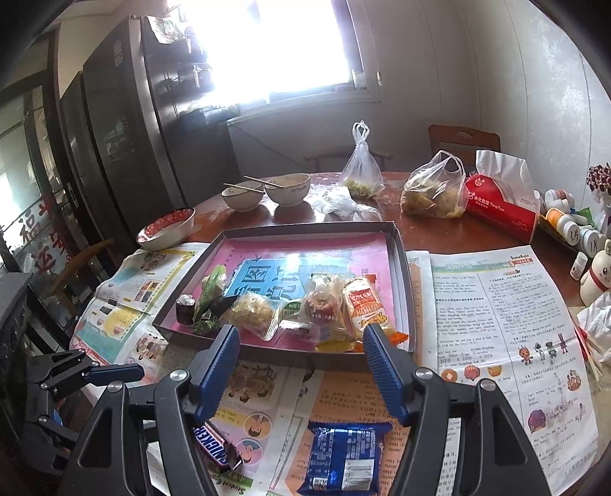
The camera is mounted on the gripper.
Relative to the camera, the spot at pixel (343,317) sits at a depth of 0.234 m.
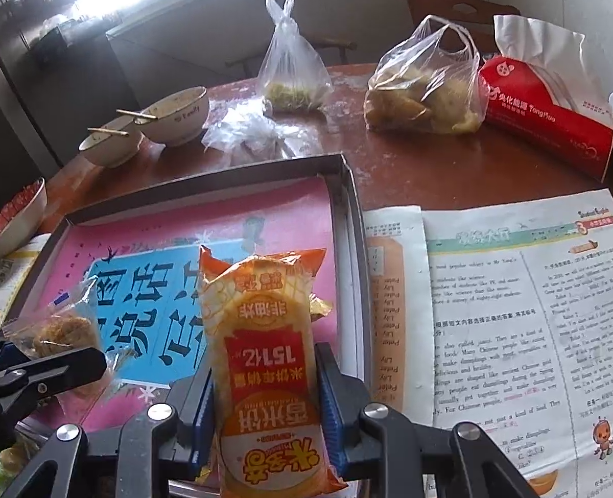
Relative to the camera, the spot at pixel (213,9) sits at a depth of 0.903 m.
